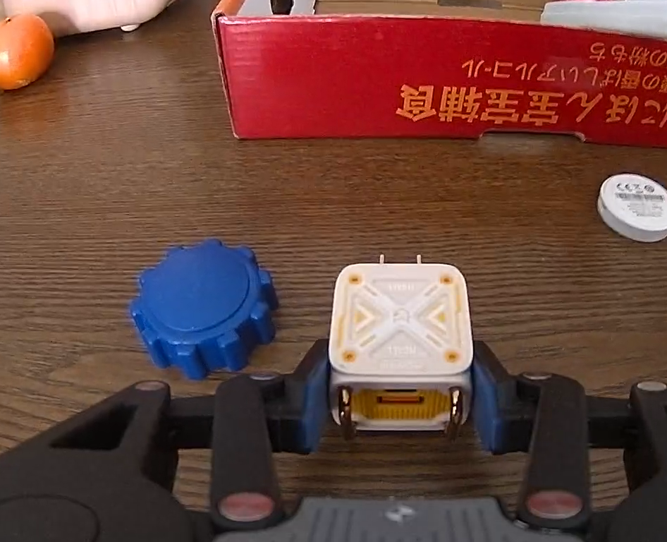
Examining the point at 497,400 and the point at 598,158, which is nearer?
the point at 497,400

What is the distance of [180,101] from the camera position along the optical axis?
308mm

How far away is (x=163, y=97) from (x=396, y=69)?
16.0 cm

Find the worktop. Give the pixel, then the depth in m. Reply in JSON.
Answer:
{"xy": [52, 191], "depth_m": 0.254}

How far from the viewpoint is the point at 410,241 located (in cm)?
21.8

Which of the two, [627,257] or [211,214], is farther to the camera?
[211,214]

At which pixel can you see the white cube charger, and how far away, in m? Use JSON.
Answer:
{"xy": [398, 327], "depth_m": 0.139}

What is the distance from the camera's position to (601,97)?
0.776 feet

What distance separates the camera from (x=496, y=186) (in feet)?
0.789

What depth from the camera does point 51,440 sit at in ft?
0.253

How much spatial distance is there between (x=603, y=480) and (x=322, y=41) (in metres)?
0.211

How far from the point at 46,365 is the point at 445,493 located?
15.2 centimetres

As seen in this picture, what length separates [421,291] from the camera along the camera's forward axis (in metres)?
0.147

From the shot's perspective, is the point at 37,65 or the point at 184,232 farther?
the point at 37,65

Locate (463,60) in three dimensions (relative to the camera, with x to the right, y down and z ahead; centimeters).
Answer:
(6.0, -9.9, 22.8)

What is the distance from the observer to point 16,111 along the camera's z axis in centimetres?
32.2

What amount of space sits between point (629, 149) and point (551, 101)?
0.200 feet

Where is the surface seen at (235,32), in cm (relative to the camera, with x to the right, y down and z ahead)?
(-4.8, -10.8, 22.3)

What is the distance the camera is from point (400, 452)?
0.517 ft
